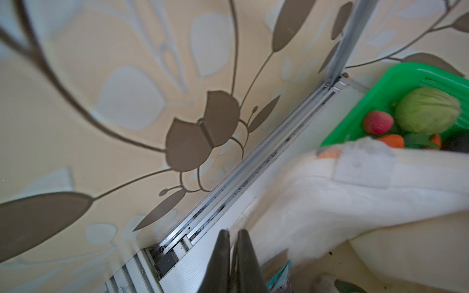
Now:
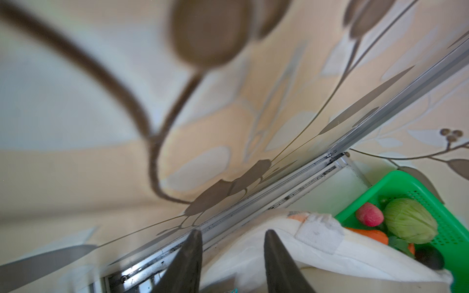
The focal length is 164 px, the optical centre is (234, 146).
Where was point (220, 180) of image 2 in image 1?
[176, 119]
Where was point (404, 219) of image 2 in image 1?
[416, 111]
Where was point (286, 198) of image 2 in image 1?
[287, 139]
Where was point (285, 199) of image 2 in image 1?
[286, 141]
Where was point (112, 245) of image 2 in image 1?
[113, 201]
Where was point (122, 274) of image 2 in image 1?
[160, 245]
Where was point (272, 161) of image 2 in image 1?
[232, 95]
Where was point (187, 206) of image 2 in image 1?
[163, 155]
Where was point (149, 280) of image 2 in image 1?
[180, 243]
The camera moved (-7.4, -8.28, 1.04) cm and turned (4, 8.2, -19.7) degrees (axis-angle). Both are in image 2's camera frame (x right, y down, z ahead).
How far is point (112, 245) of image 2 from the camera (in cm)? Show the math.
In image 1: (113, 201)
Lens distortion: small, but non-square pixels can throw off triangulation
Depth by eye ≈ 17.9 cm
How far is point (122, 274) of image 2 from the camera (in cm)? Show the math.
In image 1: (160, 245)
Lens distortion: small, but non-square pixels can throw off triangulation
Depth by eye ≈ 34.7 cm
